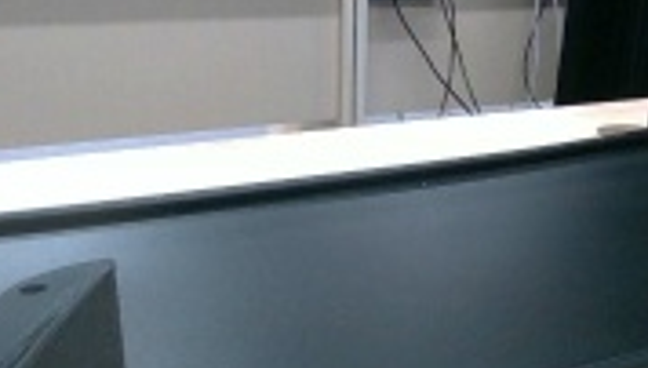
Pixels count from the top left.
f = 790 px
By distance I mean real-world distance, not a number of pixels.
distance from the point at [267, 351] to the point at [369, 151] is roughly 22.6 centimeters
The camera is separated from the point at [369, 151] by 43.2 centimeters.
The camera is separated from the point at [267, 351] by 22.0 centimeters.
In camera coordinates, the point at [602, 9] has a depth of 140.1 centimeters.
